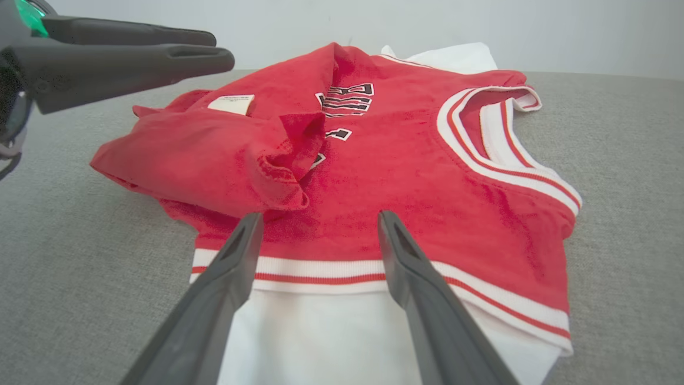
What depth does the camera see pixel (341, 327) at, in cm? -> Close to 12.3 cm.
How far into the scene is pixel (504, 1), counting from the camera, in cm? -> Looks like 44.6 cm.
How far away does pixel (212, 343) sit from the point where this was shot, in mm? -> About 65 mm from the camera.
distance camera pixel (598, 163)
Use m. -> Roughly 0.193 m.
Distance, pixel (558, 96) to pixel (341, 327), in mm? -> It comes to 297 mm.
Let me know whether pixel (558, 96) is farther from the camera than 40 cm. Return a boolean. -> false
